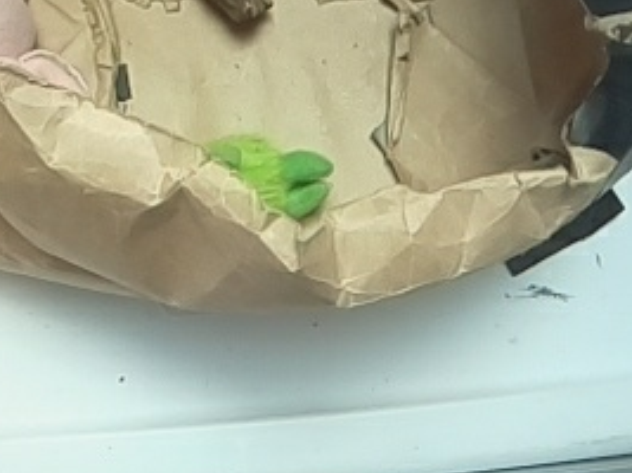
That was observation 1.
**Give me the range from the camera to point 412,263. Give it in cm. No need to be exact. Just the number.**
19

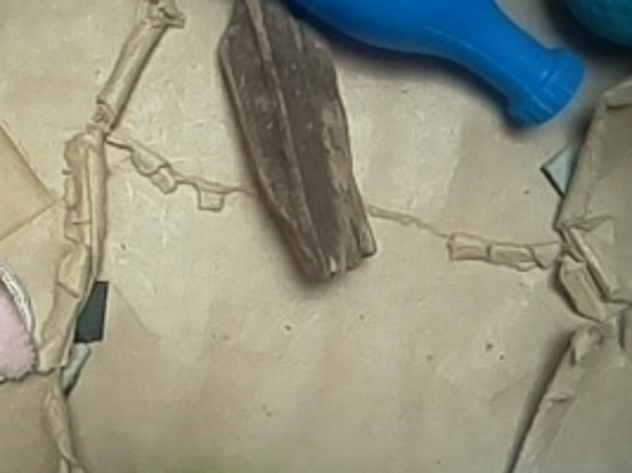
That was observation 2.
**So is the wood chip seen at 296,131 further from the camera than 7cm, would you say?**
yes

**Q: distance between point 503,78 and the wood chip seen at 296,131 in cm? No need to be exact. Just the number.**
5

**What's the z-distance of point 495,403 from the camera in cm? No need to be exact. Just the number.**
19

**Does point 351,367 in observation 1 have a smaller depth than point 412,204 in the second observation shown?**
no

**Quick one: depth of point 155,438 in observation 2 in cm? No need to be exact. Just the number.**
17

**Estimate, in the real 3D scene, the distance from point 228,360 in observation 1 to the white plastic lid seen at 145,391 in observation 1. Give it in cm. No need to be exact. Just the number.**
3

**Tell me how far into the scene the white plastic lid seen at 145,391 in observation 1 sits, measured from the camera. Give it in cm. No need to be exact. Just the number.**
28

